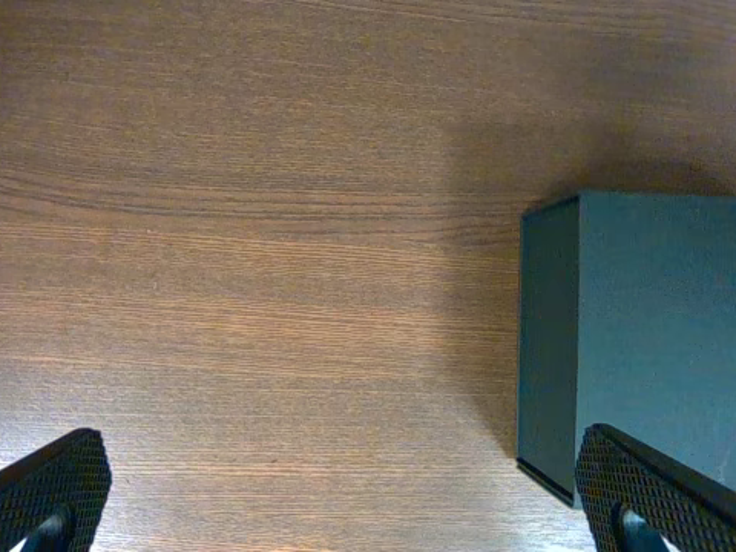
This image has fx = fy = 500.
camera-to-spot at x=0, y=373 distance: 33 cm
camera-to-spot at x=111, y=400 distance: 34 cm
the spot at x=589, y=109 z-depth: 39 cm
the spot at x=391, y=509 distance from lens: 36 cm
